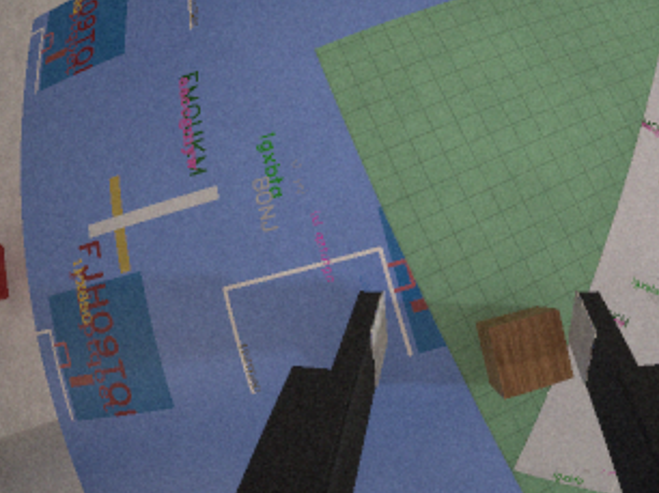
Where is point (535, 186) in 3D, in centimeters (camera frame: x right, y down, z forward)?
(9.1, -2.6, 18.6)

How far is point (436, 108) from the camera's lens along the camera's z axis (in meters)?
0.196

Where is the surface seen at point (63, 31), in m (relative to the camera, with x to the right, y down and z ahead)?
(-0.177, -0.123, 0.235)

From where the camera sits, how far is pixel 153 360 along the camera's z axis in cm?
20.6

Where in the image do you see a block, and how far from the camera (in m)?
(524, 349), 0.155 m

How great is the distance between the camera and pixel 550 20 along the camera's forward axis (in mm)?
191

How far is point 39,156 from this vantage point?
0.227 meters

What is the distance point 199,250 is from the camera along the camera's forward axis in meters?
0.206

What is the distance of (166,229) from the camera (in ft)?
0.688

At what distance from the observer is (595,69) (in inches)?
7.32

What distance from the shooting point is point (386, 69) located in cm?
20.1
